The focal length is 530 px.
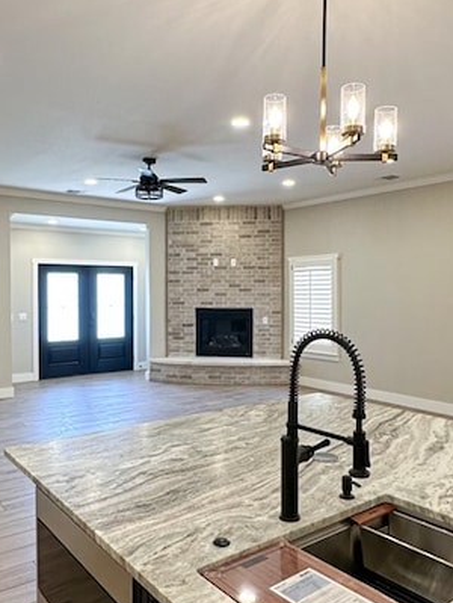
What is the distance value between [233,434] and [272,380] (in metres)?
6.14

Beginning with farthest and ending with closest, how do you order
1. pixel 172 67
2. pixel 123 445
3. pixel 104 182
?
pixel 104 182
pixel 172 67
pixel 123 445

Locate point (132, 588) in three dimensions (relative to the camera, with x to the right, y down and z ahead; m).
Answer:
(-0.23, 0.70, 1.28)

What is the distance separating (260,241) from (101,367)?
3.77 meters

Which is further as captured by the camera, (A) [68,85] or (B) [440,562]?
(A) [68,85]

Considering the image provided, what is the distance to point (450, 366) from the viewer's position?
6382mm

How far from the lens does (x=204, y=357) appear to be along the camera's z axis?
872cm

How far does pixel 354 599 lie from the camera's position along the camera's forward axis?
1087 millimetres

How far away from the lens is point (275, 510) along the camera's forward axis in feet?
4.83

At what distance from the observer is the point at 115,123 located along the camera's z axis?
4369 millimetres

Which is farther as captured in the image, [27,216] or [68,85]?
[27,216]

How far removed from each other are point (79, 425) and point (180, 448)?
4192 mm

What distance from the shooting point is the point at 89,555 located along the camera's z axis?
59.9 inches

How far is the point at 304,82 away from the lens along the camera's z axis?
3.54 metres

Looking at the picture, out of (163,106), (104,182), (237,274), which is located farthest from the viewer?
(237,274)

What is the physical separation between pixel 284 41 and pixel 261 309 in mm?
5878

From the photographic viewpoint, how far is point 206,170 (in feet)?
20.2

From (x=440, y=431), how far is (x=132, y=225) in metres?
7.35

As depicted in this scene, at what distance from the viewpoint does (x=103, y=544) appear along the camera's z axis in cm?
130

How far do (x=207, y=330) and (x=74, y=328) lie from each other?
8.14ft

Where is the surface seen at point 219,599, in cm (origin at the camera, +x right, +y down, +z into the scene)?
(-2, 60, 106)

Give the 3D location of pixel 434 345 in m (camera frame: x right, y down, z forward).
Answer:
(2.55, 0.54, 6.55)

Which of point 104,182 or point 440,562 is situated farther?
point 104,182
